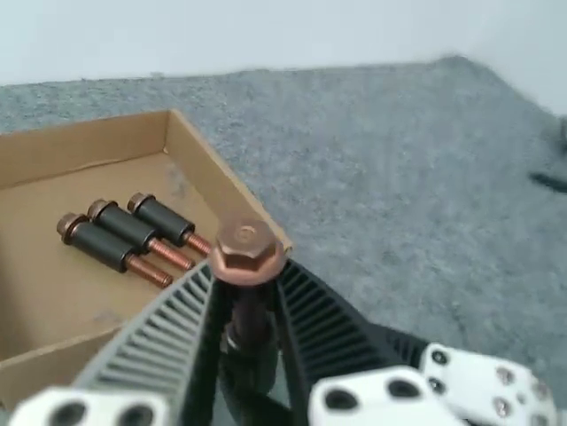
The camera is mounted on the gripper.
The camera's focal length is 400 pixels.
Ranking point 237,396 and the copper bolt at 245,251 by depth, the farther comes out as point 237,396.
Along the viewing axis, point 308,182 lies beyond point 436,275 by 5 centimetres.
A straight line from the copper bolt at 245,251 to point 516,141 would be 50 centimetres long.
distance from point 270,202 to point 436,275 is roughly 14 centimetres
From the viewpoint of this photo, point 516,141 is 50 centimetres away.
